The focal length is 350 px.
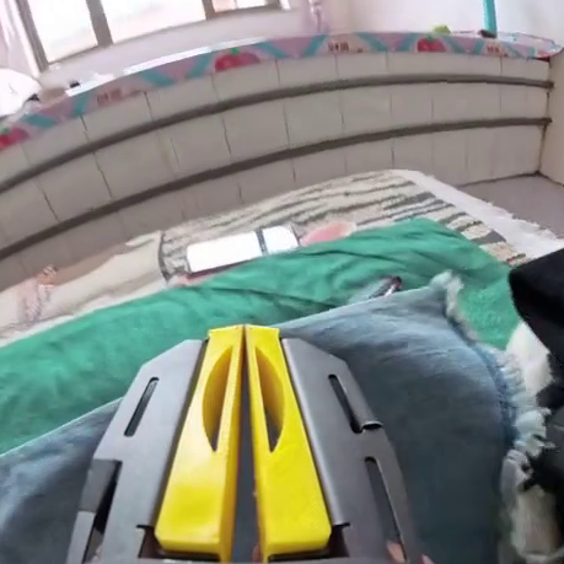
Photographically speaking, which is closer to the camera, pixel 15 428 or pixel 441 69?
pixel 15 428

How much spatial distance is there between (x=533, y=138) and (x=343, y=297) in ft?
7.283

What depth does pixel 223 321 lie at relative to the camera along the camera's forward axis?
0.453m

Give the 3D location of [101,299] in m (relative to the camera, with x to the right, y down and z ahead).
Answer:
(-0.345, 0.025, 0.606)

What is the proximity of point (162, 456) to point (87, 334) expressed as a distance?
0.504m

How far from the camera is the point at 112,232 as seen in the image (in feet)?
4.326

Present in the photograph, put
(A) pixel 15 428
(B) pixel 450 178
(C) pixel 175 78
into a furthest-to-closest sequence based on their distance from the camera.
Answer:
(B) pixel 450 178 → (C) pixel 175 78 → (A) pixel 15 428

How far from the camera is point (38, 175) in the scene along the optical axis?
1.099 metres

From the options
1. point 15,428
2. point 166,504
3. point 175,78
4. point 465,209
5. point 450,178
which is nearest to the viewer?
point 166,504

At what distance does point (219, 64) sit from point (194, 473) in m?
1.409

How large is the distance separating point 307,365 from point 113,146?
4.448 ft

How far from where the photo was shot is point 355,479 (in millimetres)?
64

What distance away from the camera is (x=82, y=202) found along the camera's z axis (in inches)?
47.88

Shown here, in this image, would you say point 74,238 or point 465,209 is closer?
point 465,209

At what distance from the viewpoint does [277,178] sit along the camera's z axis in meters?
1.458

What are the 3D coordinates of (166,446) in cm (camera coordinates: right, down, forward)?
(-2.6, 3.7, 6.9)

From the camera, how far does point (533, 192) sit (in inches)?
67.43

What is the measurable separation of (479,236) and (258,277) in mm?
393

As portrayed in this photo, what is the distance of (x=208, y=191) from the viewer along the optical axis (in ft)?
4.540

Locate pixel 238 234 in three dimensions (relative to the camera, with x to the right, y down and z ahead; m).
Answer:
(-0.088, -0.100, 0.711)

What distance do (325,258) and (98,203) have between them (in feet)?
3.580

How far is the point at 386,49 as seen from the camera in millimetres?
1325

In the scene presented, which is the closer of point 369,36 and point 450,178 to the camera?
point 369,36
